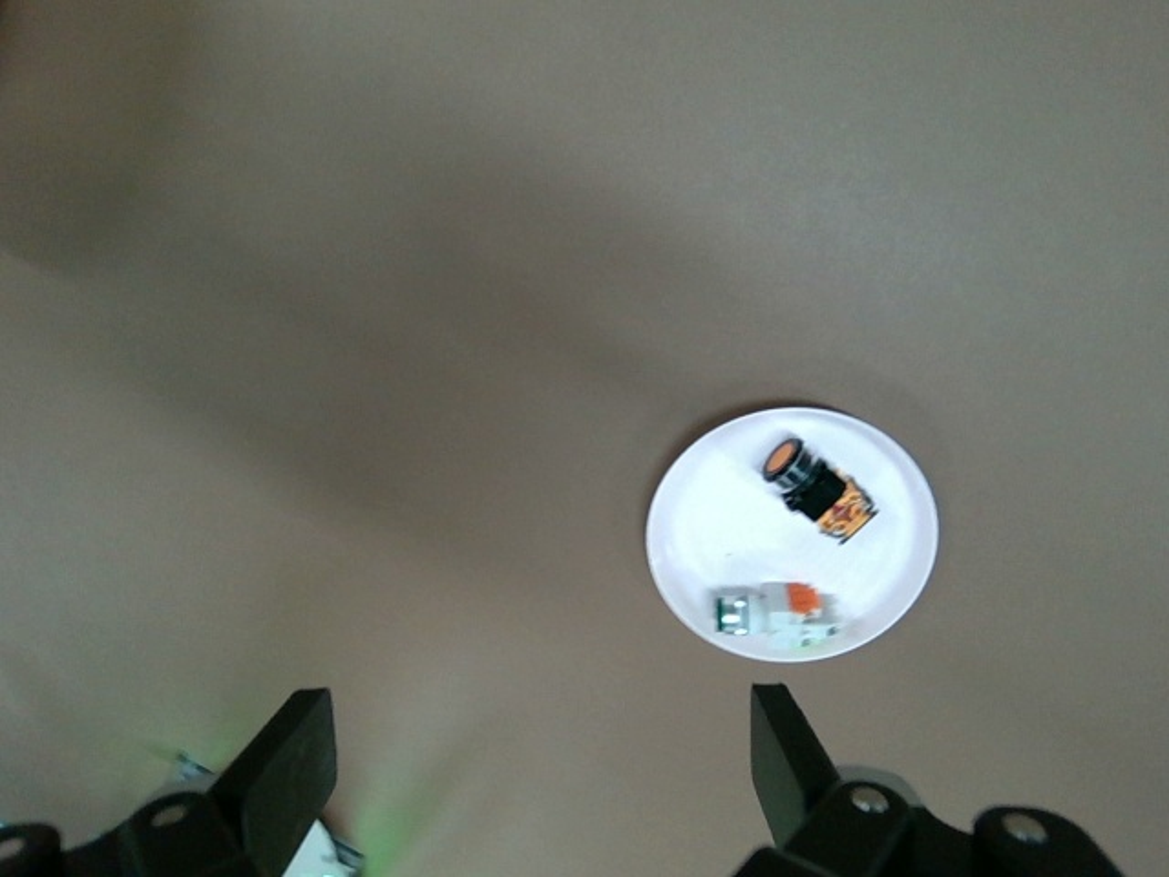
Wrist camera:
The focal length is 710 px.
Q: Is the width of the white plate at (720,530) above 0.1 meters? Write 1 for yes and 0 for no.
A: 1
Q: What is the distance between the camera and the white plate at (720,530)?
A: 0.482 meters
